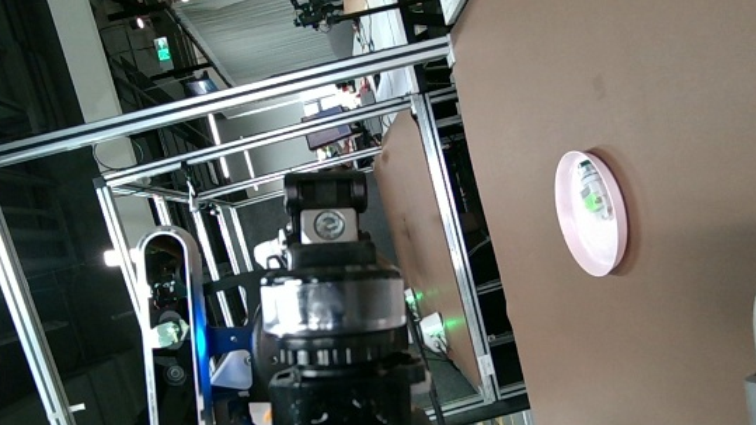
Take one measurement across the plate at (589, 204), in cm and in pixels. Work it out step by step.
Real span ≈ 17.8 cm
Edge pixels: (576, 151), (607, 274)
Span in pixels = √((607 − 576)² + (274 − 151)²) = 127 px
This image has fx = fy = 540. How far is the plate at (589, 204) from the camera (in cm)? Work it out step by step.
Distance = focal length × real span / span in pixels = 540 × 17.8 / 127 = 75.7 cm
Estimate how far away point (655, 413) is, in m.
0.760
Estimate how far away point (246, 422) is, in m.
0.328
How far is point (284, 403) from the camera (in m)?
0.126
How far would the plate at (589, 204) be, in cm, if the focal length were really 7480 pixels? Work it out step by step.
Distance = focal length × real span / span in pixels = 7480 × 17.8 / 127 = 1048.4 cm
